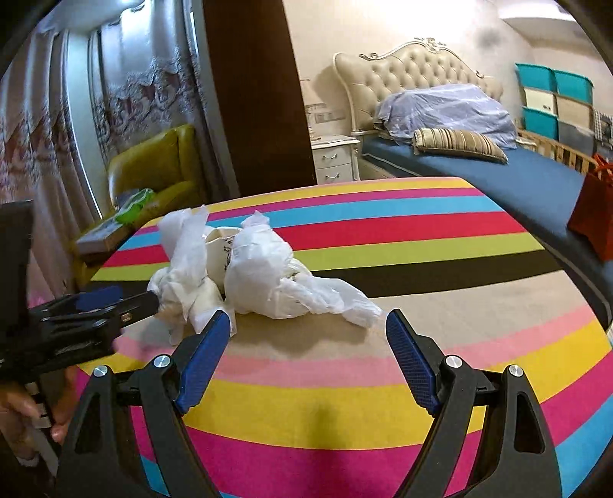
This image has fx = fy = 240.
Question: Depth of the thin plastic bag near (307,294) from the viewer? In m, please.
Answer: 0.165 metres

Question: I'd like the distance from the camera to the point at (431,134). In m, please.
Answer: 1.040 metres

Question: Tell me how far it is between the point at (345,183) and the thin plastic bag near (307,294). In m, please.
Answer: 0.345 metres

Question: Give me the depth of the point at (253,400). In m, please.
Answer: 0.138 metres

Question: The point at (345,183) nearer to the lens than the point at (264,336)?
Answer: nope

